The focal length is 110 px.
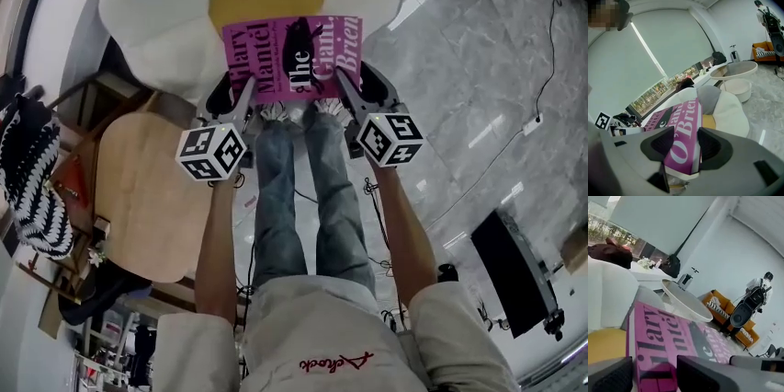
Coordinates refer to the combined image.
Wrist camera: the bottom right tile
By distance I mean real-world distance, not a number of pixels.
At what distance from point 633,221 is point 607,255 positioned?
377mm

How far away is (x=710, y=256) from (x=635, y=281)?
2.806 metres

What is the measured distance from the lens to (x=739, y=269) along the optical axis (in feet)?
9.802

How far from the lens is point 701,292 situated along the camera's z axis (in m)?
3.212

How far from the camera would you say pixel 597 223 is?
0.563 m

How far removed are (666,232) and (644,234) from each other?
453mm

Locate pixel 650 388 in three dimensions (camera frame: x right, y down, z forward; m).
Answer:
(-0.029, 0.092, 0.074)

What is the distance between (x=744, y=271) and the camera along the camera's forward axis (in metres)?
2.976

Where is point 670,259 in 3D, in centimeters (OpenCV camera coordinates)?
(-25.9, -64.8, 193.0)

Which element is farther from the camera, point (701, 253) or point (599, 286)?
point (701, 253)

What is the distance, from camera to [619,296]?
47.0 centimetres

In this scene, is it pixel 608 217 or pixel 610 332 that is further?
pixel 608 217

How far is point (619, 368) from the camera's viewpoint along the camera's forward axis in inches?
2.45

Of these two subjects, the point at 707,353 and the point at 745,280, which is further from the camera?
the point at 745,280

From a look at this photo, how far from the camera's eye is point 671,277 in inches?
78.75

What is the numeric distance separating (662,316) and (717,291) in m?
2.994

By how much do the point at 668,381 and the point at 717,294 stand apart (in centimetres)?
301.5

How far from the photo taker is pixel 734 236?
2.882 m

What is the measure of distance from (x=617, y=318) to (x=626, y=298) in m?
0.120

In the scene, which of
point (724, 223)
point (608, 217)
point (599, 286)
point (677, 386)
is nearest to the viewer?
point (677, 386)

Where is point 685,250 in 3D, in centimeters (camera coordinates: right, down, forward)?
(1.8, -88.3, 215.5)

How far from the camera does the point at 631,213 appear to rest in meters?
0.643

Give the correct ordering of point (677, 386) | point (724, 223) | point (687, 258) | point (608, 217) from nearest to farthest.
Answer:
point (677, 386) → point (608, 217) → point (687, 258) → point (724, 223)
